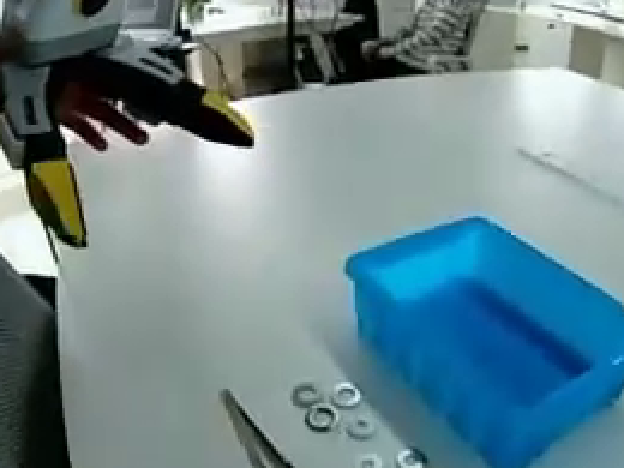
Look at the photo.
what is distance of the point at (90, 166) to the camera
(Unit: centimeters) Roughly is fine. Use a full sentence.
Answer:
The point at (90, 166) is at a depth of 70 cm.
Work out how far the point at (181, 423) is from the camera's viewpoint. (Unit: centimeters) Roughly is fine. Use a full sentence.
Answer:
The point at (181, 423) has a depth from the camera of 28 cm.
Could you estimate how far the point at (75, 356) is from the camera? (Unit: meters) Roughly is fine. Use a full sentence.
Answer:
From the lens, the point at (75, 356) is about 0.34 m away.
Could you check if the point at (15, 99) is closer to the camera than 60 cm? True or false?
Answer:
True
